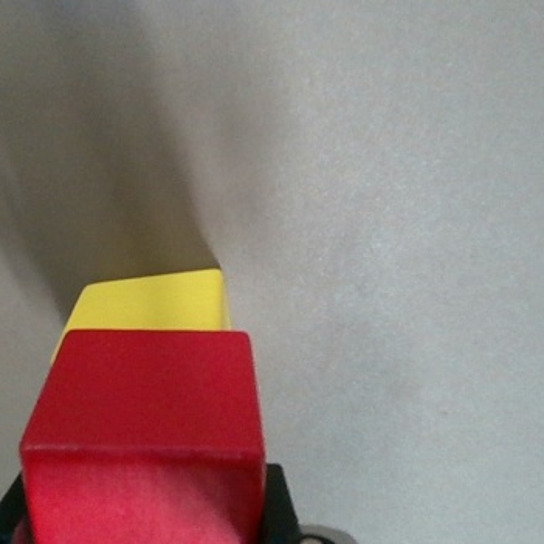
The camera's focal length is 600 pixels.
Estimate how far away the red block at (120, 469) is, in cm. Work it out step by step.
Physical span: about 5.0 cm
Endpoints: (23, 468), (263, 472)
Span in the image = sqrt((263 - 23)^2 + (472 - 468)^2) = 240 px
Distance = focal length * physical span / span in the image = 600 * 5.0 / 240 = 12.5 cm
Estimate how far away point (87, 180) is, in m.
0.200
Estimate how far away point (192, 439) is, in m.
0.125
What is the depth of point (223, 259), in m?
0.210
